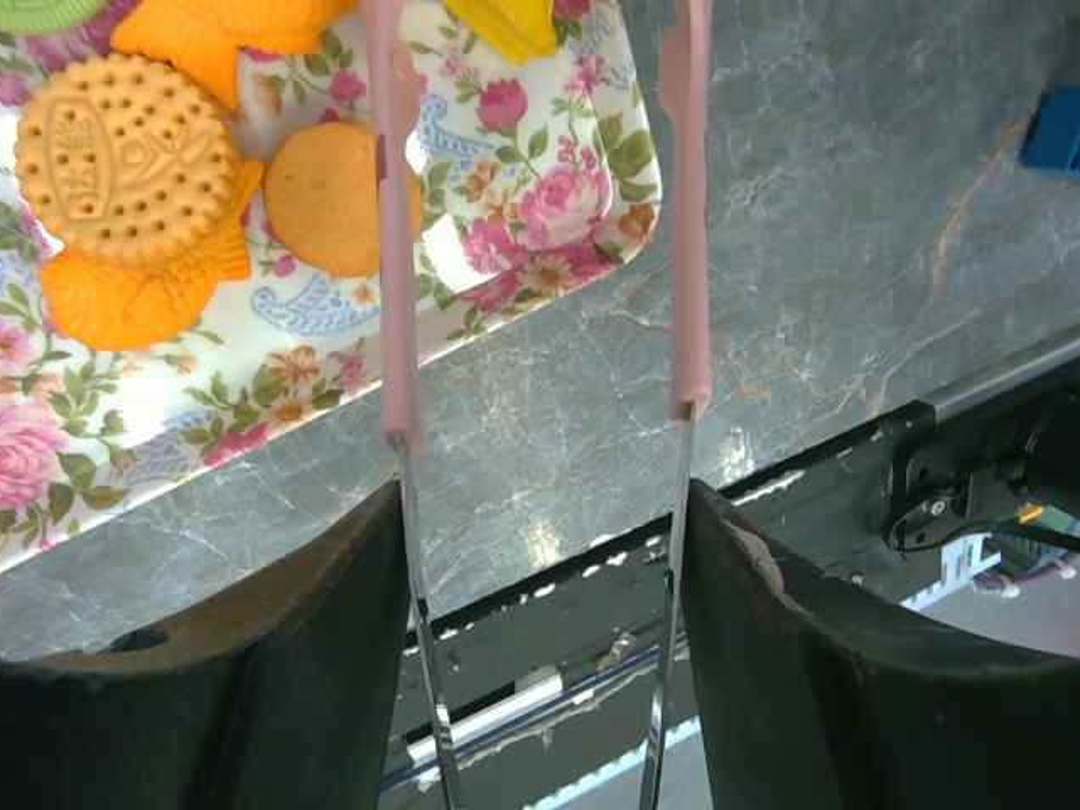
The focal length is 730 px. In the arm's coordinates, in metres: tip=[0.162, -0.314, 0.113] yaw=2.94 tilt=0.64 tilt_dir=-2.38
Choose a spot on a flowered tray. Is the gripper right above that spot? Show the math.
Flowered tray: pixel (7, 434)
Spot straight below the gripper: (421, 359)
Offset right in the image ~ -0.116 m
Offset up in the image ~ -0.005 m
Image right, in the arm's axes = (cos(yaw), sin(yaw)) = (cos(2.94), sin(2.94)) = (-0.980, 0.200)
Image up, in the arm's axes = (-sin(yaw), cos(yaw)) = (-0.200, -0.980)
Move = offset right * image right + offset up * image up = -0.116 * (-0.980, 0.200) + (-0.005) * (-0.200, -0.980) = (0.115, -0.018) m
New position = tip + move = (0.162, -0.314) + (0.115, -0.018) = (0.277, -0.332) m
Length of the move = sqrt(0.115**2 + (-0.018)**2) = 0.116 m
Lined up (within 0.02 m)? 0.116 >= 0.02, so no
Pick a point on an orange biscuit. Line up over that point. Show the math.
Orange biscuit: pixel (319, 189)
Spot straight below the gripper: (421, 359)
Offset right in the image ~ -0.028 m
Offset up in the image ~ 0.056 m
Image right, in the arm's axes = (cos(yaw), sin(yaw)) = (cos(2.94), sin(2.94)) = (-0.980, 0.200)
Image up, in the arm's axes = (-sin(yaw), cos(yaw)) = (-0.200, -0.980)
Move = offset right * image right + offset up * image up = -0.028 * (-0.980, 0.200) + 0.056 * (-0.200, -0.980) = (0.016, -0.060) m
New position = tip + move = (0.162, -0.314) + (0.016, -0.060) = (0.178, -0.374) m
Length of the move = sqrt(0.016**2 + (-0.060)**2) = 0.062 m
Lined up before the move (within 0.02 m)? 0.062 >= 0.02, so no
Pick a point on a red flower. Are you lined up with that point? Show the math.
Red flower: pixel (503, 97)
Spot straight below the gripper: (421, 359)
Offset right in the image ~ 0.028 m
Offset up in the image ~ 0.079 m
Image right, in the arm's axes = (cos(yaw), sin(yaw)) = (cos(2.94), sin(2.94)) = (-0.980, 0.200)
Image up, in the arm's axes = (-sin(yaw), cos(yaw)) = (-0.200, -0.980)
Move = offset right * image right + offset up * image up = 0.028 * (-0.980, 0.200) + 0.079 * (-0.200, -0.980) = (-0.043, -0.072) m
New position = tip + move = (0.162, -0.314) + (-0.043, -0.072) = (0.119, -0.386) m
Length of the move = sqrt((-0.043)**2 + (-0.072)**2) = 0.084 m
Lined up (within 0.02 m)? 0.084 >= 0.02, so no
